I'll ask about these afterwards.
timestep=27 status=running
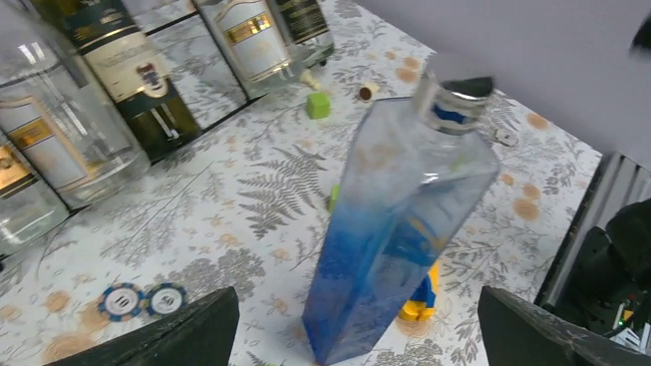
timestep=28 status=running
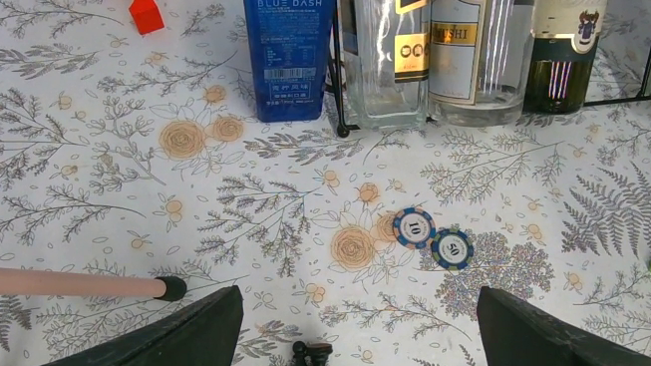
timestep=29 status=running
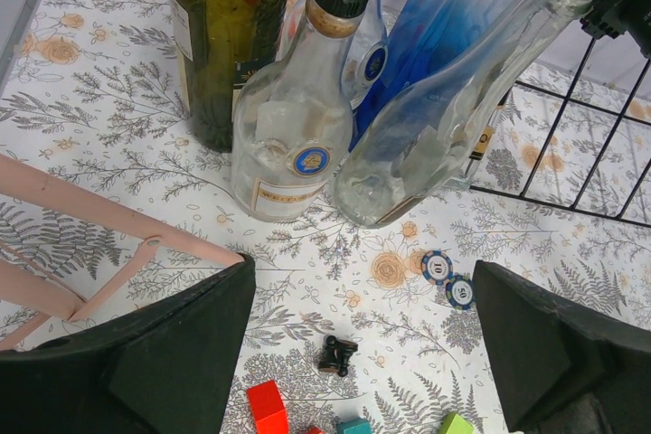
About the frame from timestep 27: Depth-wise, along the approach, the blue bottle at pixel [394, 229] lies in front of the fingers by 74 millimeters.
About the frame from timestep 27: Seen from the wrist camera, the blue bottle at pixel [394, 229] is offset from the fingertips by 18 millimeters to the right.
